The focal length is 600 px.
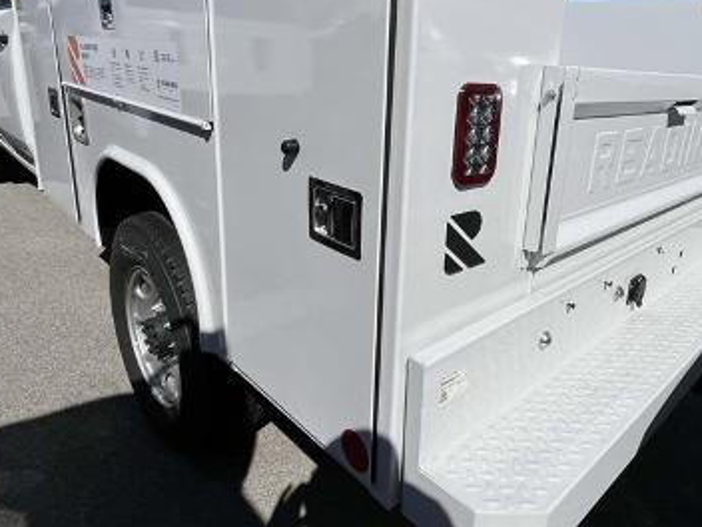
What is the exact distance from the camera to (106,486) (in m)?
2.52

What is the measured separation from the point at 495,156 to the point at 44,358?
112 inches

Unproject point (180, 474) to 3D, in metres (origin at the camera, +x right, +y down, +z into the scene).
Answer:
(-0.66, 0.82, 2.58)

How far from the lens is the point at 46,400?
10.0 ft

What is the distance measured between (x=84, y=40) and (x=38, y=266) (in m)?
2.30

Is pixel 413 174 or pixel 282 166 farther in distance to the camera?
pixel 282 166

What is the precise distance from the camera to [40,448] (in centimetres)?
275

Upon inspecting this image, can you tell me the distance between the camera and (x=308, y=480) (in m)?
2.53

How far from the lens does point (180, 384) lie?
2.40 metres

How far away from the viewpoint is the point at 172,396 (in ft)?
8.75

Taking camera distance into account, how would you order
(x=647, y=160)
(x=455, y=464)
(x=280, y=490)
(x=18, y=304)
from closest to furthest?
(x=455, y=464)
(x=647, y=160)
(x=280, y=490)
(x=18, y=304)

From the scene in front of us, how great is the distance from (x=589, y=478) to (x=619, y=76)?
1.08 m

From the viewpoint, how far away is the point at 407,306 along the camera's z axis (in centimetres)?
138

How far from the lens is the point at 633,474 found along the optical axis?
257 centimetres

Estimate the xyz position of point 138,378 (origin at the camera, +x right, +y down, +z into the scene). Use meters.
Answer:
(-0.92, 0.49, 2.86)

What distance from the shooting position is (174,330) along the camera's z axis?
7.60ft

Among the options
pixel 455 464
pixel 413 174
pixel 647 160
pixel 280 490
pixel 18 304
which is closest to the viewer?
pixel 413 174

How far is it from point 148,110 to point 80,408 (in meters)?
1.48

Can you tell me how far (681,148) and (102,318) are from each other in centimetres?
330

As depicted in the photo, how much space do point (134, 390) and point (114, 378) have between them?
36 cm

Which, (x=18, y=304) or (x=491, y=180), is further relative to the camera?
(x=18, y=304)

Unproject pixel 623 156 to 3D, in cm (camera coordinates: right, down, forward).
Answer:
(90, -35, 188)

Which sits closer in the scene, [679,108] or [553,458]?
[553,458]
